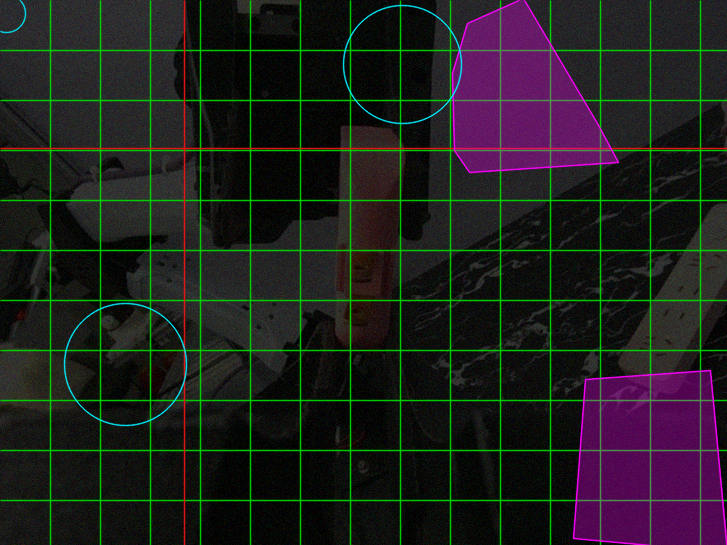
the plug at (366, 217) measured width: 1.5 centimeters.
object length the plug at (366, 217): 6.4 centimeters.
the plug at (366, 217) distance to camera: 11.1 centimeters.
